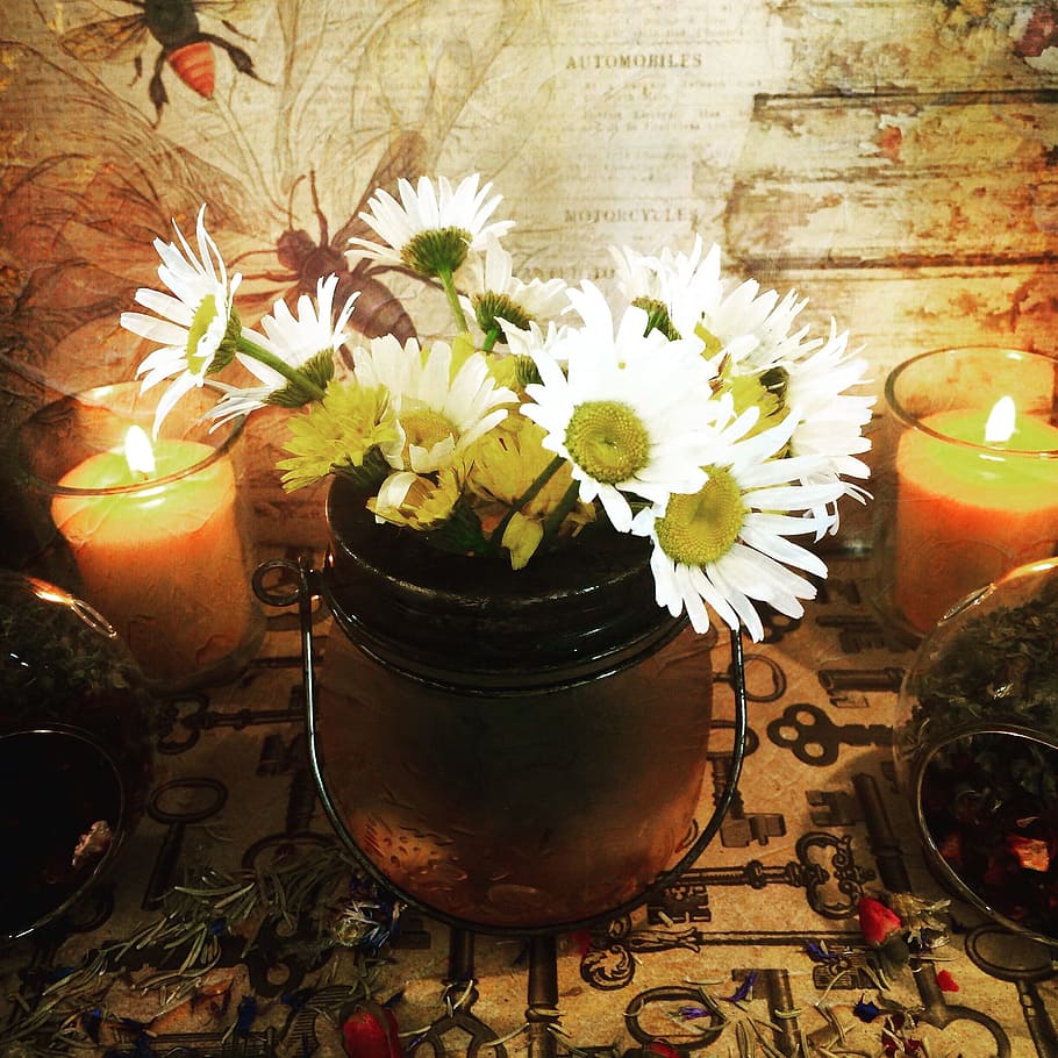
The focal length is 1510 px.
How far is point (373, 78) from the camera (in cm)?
40.8
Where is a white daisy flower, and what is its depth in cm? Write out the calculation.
Location: (621, 408)
Opposite edges: (577, 292), (658, 501)
Span in pixels = √((658 - 577)² + (501 - 292)²) = 224 px
True span ≈ 4.2 cm
Distance = focal length · true span / span in pixels = 1510 · 4.2 / 224 = 28.3 cm
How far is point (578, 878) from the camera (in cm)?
34.3
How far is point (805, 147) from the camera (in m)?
0.416
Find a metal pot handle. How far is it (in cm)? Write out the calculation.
Location: (313, 590)
Opposite edges: (254, 590), (724, 813)
Span in pixels = √((724 - 254)² + (813 - 590)²) = 520 px
True span ≈ 12.2 cm
Distance = focal length · true span / span in pixels = 1510 · 12.2 / 520 = 35.4 cm
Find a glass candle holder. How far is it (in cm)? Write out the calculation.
Location: (148, 529)
Opposite edges: (78, 394), (224, 680)
Span in pixels = √((224 - 78)² + (680 - 394)²) = 321 px
True span ≈ 9.1 cm
Distance = focal length · true span / span in pixels = 1510 · 9.1 / 321 = 42.8 cm
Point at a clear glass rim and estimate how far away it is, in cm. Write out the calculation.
Location: (145, 486)
Opposite edges: (22, 467), (238, 437)
Span in pixels = √((238 - 22)² + (467 - 437)²) = 218 px
True span ≈ 6.0 cm
Distance = focal length · true span / span in pixels = 1510 · 6.0 / 218 = 41.6 cm
